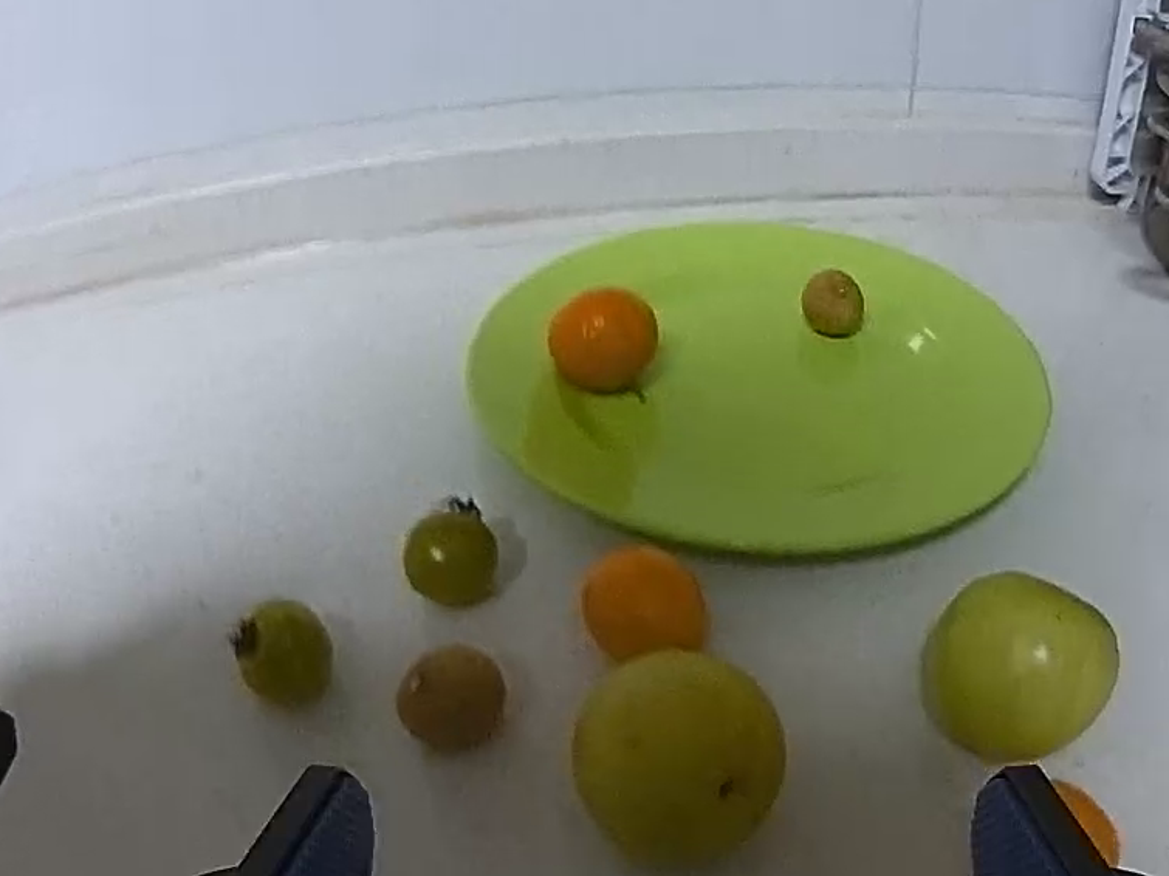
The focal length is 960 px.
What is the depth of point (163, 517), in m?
0.311
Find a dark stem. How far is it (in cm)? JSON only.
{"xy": [463, 506], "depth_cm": 28.3}
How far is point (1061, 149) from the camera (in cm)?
51.3
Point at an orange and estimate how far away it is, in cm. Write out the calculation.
Location: (603, 335)
Opposite edges: (547, 341), (660, 341)
Apparent size = 660 - 547 = 113 px
Real size: about 4.1 cm
Depth = focal length * real size / apparent size = 960 * 4.1 / 113 = 34.8 cm
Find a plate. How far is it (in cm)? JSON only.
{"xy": [906, 486], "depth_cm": 30.5}
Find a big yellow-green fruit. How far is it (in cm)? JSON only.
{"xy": [677, 757], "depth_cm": 19.4}
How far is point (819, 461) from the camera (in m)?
0.325
